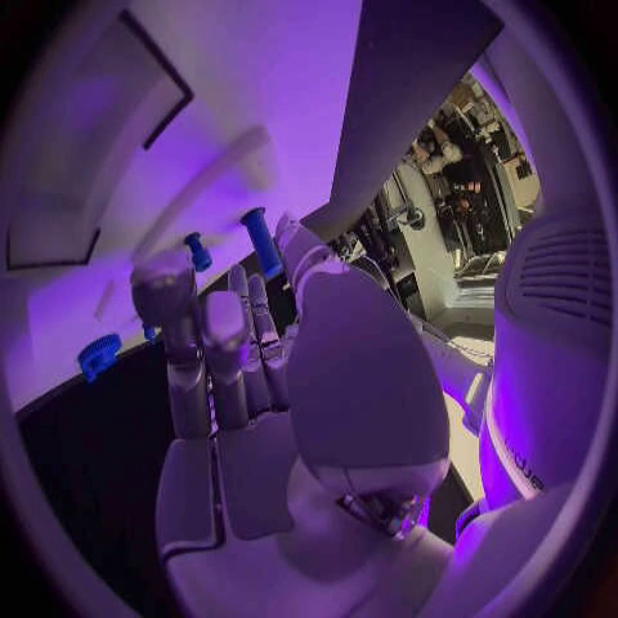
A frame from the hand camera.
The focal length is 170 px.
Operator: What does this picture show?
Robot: A robot hand reaches towards a few blue plastic parts on a pale surface under purple light, with a cluttered room in the background.
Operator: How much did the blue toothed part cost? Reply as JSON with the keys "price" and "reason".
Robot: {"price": null, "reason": "The photo does not show what the part cost."}
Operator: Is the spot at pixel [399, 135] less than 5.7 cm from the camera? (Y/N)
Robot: N
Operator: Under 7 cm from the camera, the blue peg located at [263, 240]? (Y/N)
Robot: N
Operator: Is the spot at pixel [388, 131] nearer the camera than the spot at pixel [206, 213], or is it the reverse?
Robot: The spot at pixel [206, 213]
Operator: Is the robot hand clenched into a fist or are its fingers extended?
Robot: Fingers extended
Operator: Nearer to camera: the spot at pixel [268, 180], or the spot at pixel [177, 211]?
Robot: The spot at pixel [177, 211]
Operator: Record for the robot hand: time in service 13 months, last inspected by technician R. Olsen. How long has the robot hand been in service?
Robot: The robot hand has been in service for 13 months.
